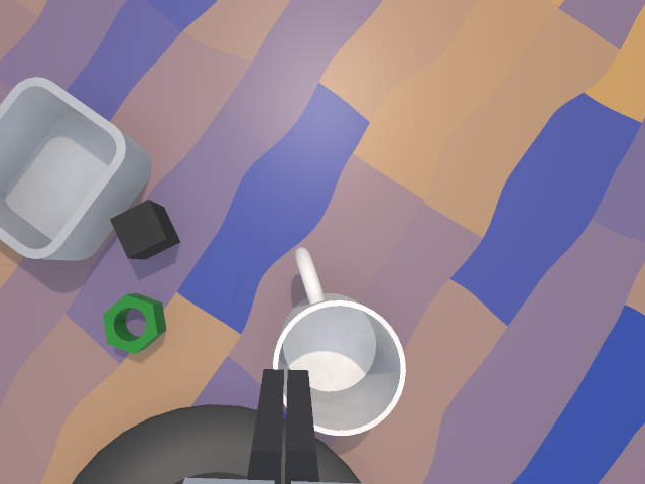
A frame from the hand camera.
Q: Kindly provide the distance between the cube at pixel 145,230 and the tray at pixel 48,173. Answer in centimeters. Just the number.
A: 11.0
Q: How far away from the viewer does the nut at pixel 120,329 sit? Answer in centimeters. Just the number.
A: 28.0
Q: what is distance of the mug at pixel 341,357 to the camera
Answer in centimeters. Just the number.
A: 29.7
Q: What depth does the camera see the point at 608,358 at? Answer in centimeters. Just the number.
A: 31.5
Q: How far off is the point at 317,217 from whoever took this picture? Answer in centimeters. Just the number.
A: 30.8
Q: i need the depth for the cube at pixel 145,230
Answer in centimeters. Just the number.
A: 26.7
Q: If I'm looking through this camera, how far away is the tray at pixel 48,173? Answer in centimeters. Just the number.
A: 29.3
Q: Does the point at 73,192 fall at a range of less than 20 cm from the camera?
A: nope
